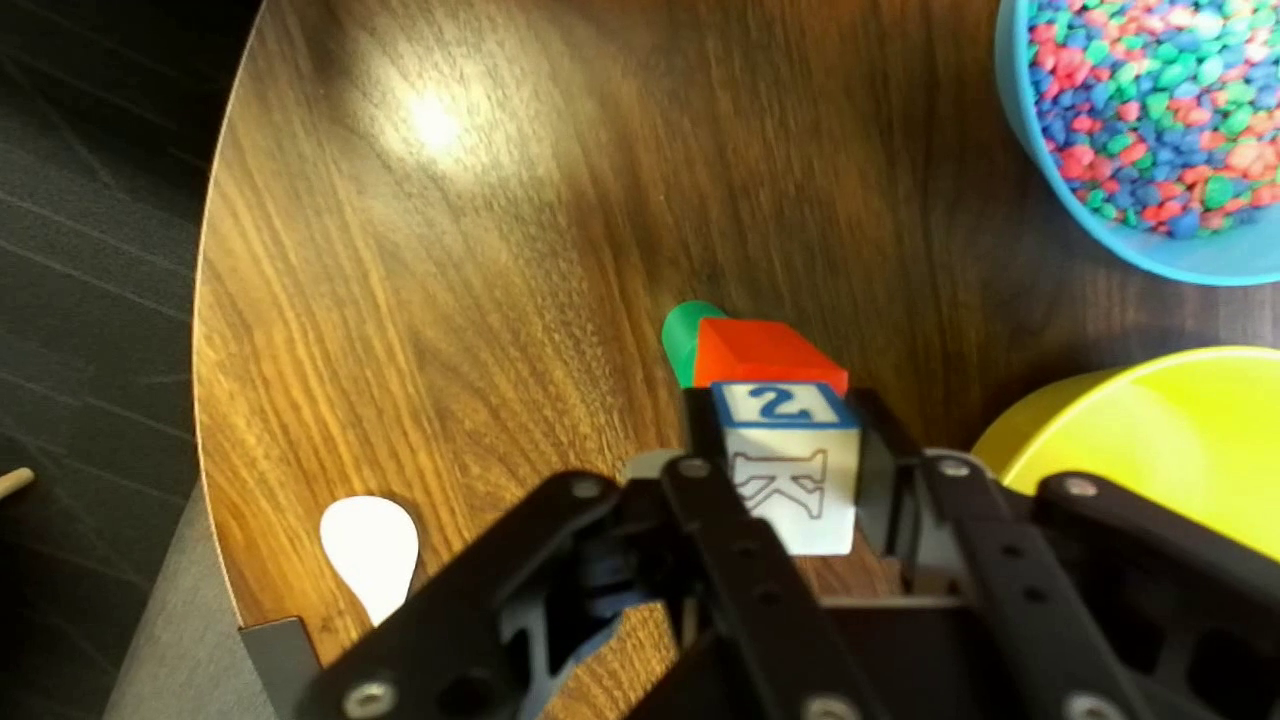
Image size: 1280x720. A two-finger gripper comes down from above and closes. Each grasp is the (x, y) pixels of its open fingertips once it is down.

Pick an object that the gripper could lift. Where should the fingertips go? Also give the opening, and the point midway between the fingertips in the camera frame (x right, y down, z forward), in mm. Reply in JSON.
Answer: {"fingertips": [[318, 575], [439, 504]], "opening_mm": 61, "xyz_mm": [-114, 75, 312]}

